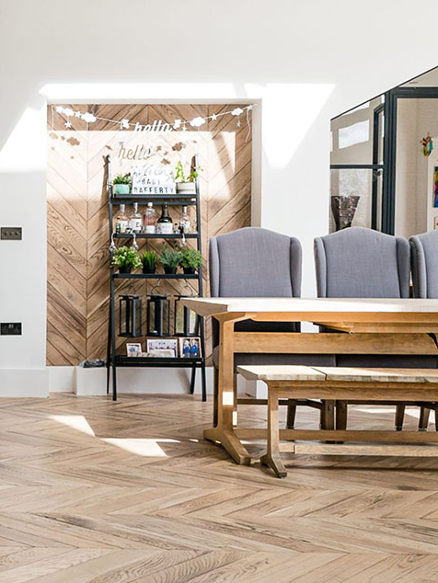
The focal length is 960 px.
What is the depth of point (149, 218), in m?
7.234
